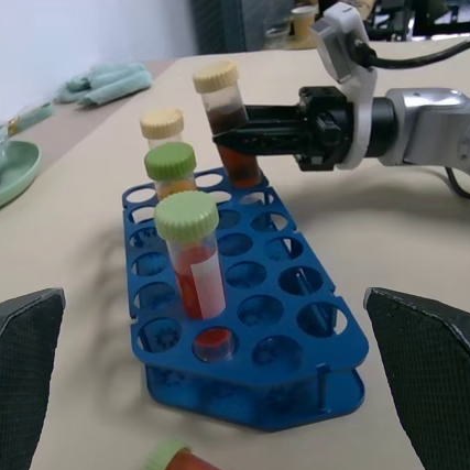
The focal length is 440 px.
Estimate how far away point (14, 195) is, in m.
0.530
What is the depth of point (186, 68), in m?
0.819
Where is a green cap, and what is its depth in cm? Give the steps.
Pixel: (188, 215)
Endpoints: (156, 223), (217, 210)
Span in pixels = √((217 − 156)² + (223 − 210)²) = 62 px
Actual span ≈ 3.2 cm
Depth = focal length × actual span / span in pixels = 440 × 3.2 / 62 = 22.7 cm
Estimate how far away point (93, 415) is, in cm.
27.3
